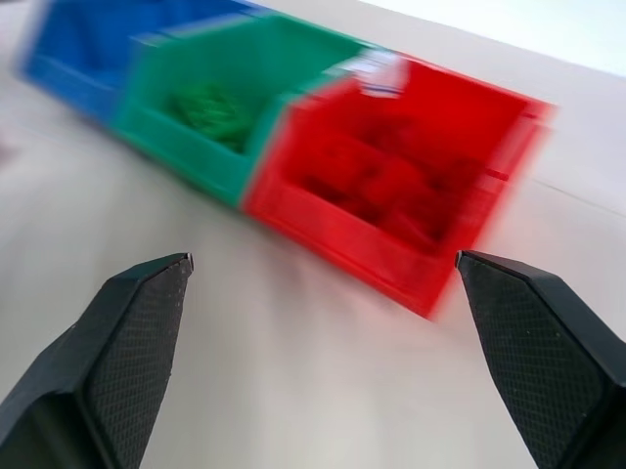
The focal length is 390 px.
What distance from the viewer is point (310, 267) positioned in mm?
230

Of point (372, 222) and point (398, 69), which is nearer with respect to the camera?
point (372, 222)

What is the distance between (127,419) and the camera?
6.4 cm

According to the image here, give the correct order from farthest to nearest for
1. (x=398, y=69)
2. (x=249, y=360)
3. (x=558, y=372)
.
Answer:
(x=398, y=69), (x=249, y=360), (x=558, y=372)

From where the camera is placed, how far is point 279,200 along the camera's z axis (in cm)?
22.9

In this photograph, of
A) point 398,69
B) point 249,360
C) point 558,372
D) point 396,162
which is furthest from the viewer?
point 398,69

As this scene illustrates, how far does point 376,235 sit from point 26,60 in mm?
315

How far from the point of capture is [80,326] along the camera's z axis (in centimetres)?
6.2

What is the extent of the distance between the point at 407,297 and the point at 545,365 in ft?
0.442

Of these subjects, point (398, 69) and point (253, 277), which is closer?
point (253, 277)

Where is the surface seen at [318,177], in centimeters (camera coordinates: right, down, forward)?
(0.7, -3.5, 24.7)

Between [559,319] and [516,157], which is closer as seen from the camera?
[559,319]

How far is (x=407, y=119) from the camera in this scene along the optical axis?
0.295 meters

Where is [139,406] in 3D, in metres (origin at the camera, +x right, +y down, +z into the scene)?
(-0.030, 0.031, 0.069)

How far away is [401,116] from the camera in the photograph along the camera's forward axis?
0.973 feet

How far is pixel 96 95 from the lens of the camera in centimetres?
28.2

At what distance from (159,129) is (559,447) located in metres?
0.265

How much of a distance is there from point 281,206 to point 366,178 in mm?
55

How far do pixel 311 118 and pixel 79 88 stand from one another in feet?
0.615

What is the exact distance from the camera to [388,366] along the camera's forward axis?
0.615 ft

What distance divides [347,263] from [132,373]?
0.516 ft

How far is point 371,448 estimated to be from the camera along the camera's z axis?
159 mm

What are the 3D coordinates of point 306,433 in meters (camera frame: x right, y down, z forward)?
(0.000, 0.085, 0.164)
